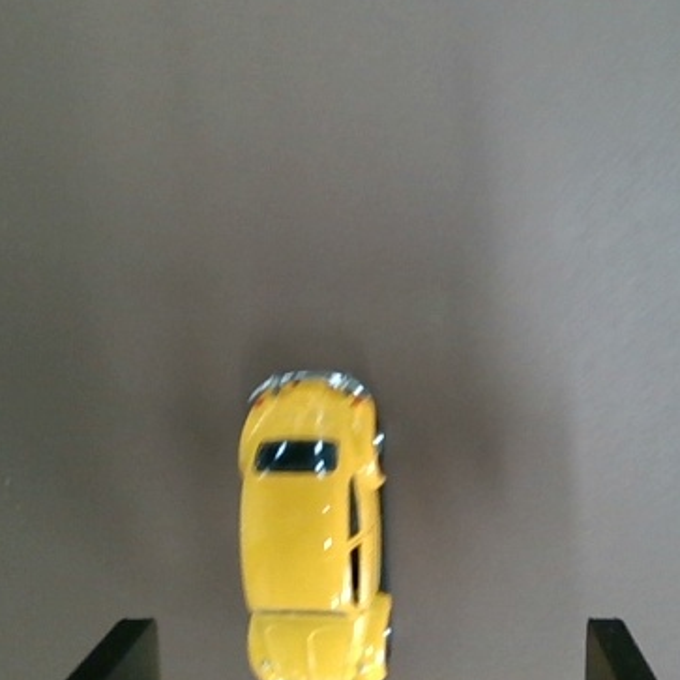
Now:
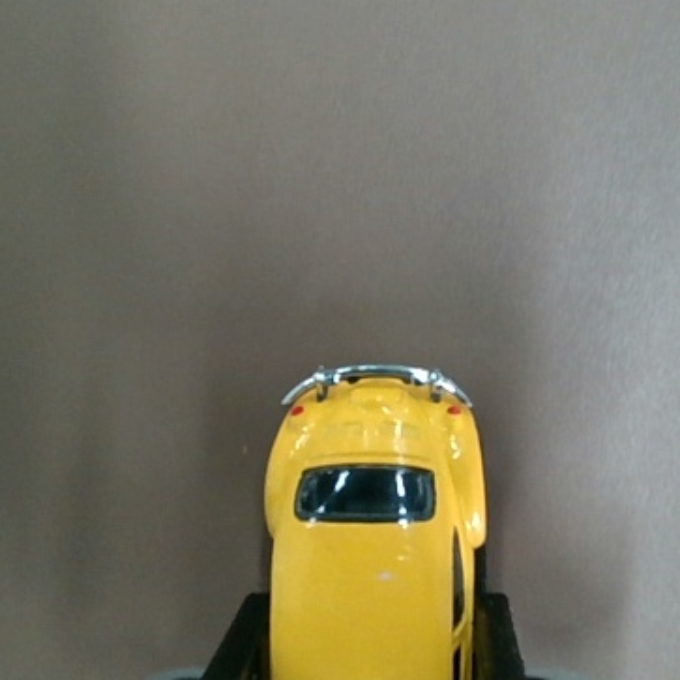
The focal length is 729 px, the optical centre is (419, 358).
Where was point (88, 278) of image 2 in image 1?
[138, 397]
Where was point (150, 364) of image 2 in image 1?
[188, 446]
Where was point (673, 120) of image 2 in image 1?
[491, 236]
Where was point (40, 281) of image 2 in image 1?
[108, 404]
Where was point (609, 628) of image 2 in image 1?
[506, 566]
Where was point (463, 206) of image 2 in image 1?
[366, 314]
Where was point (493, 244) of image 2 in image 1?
[390, 335]
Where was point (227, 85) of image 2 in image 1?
[201, 259]
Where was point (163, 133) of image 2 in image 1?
[167, 297]
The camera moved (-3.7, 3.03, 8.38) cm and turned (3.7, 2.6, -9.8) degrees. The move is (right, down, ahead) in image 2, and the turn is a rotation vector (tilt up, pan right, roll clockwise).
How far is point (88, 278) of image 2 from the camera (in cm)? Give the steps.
Same point in image 1: (138, 397)
Lens distortion: small
Corrected for the turn = (138, 397) rotated by (-3.7, -2.6, 9.8) degrees = (92, 393)
Shift in y = 393 - 278 = 115 px
Pixels from centre = 393 - 358 = 35 px
Depth = (focal length · move down - pixels from centre · move ahead) / shift = (729 · 3.03 - 35 · 8.38) / 115 = (2208.87 - 293.3) / 115 = 1915.57 / 115 = 16.7 cm
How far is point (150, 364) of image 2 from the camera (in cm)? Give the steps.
Same point in image 1: (188, 446)
Lens distortion: small
Corrected for the turn = (188, 446) rotated by (-3.7, -2.6, 9.8) degrees = (133, 451)
Shift in y = 451 - 364 = 87 px
Pixels from centre = 451 - 358 = 93 px
Depth = (focal length · move down - pixels from centre · move ahead) / shift = (729 · 3.03 - 93 · 8.38) / 87 = (2208.87 - 779.34) / 87 = 1429.53 / 87 = 16.4 cm
